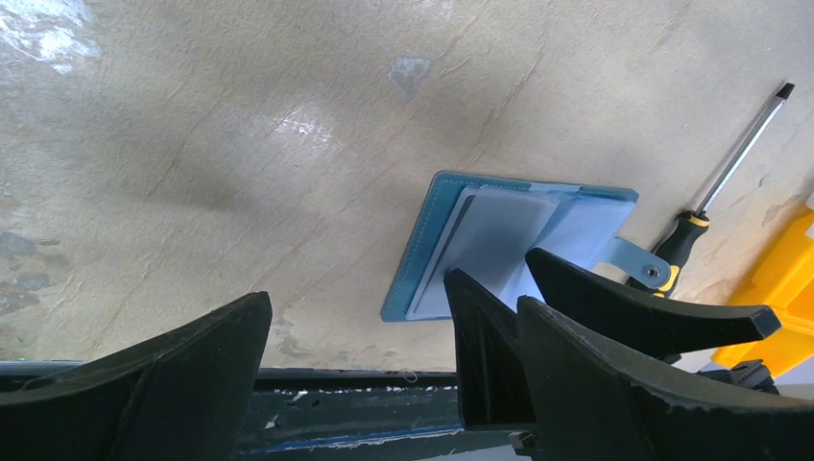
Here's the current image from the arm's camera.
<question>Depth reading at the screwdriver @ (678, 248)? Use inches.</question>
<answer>12.5 inches</answer>
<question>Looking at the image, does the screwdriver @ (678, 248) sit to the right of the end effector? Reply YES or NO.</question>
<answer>YES</answer>
